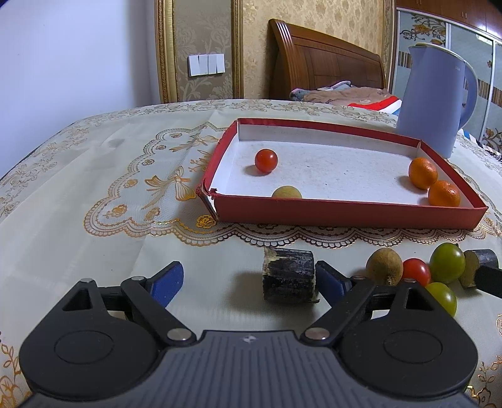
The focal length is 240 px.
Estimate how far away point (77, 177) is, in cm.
27.1
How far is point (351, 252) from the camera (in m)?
0.17
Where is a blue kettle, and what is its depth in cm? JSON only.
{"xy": [433, 115], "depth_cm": 32.9}
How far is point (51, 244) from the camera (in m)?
0.17
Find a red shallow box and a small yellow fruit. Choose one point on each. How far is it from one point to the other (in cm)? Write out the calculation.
Red shallow box: at (349, 173), depth: about 27.1 cm
Small yellow fruit: at (285, 190), depth: about 19.7 cm
Difference in the image plane: about 9.8 cm
Depth difference = 27.1 - 19.7 = 7.4 cm
Straight-line distance = sqrt(difference in the image plane^2 + depth difference^2) = sqrt(9.8^2 + 7.4^2) = 12.3 cm
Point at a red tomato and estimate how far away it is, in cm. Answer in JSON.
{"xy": [415, 268], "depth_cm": 13.3}
